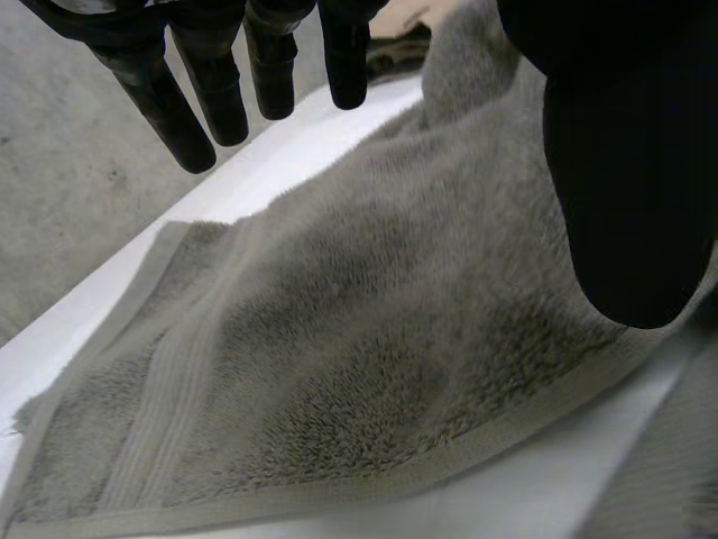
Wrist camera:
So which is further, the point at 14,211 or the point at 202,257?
point at 14,211

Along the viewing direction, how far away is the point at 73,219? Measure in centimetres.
54

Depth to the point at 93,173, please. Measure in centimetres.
56

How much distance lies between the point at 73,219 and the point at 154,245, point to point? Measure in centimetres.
33

